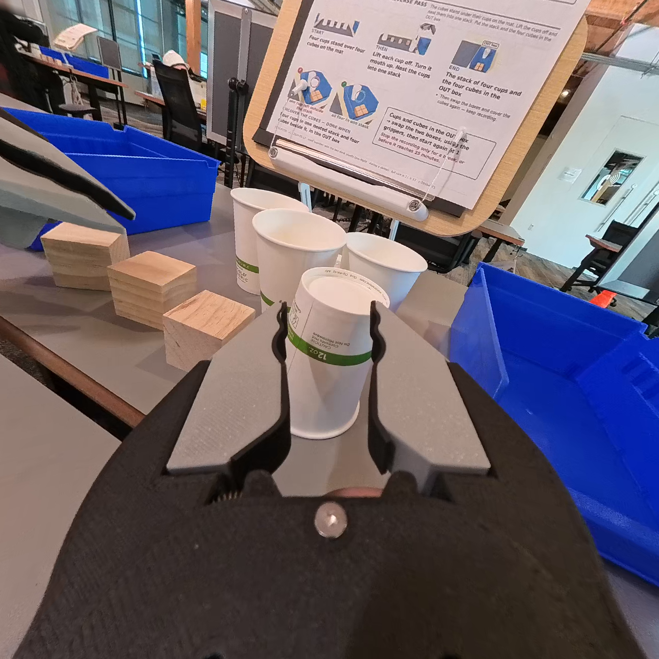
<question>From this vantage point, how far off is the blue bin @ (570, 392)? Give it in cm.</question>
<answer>By my estimate, the blue bin @ (570, 392) is 36.3 centimeters from the camera.</answer>
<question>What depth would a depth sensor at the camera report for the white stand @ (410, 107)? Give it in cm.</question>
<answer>In this image, the depth of the white stand @ (410, 107) is roughly 30.9 centimeters.</answer>
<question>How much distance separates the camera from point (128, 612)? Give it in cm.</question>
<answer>Along the camera's viewing axis, point (128, 612) is 4.0 centimeters out.</answer>
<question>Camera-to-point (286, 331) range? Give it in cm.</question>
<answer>The camera sees point (286, 331) at a depth of 12.7 centimeters.</answer>
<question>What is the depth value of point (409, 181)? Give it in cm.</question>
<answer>The depth at point (409, 181) is 31.5 centimeters.</answer>
